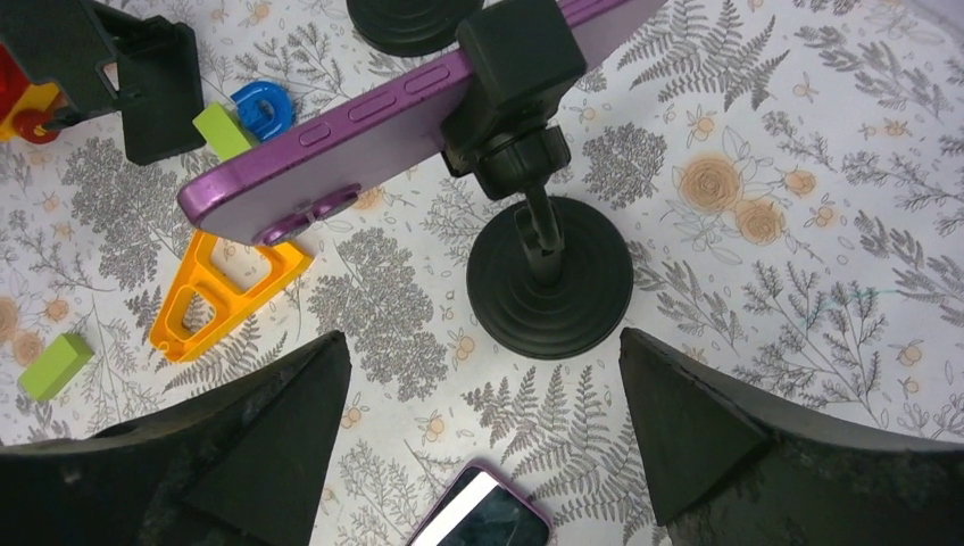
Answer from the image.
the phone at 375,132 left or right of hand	Left.
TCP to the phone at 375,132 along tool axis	1.9 cm.
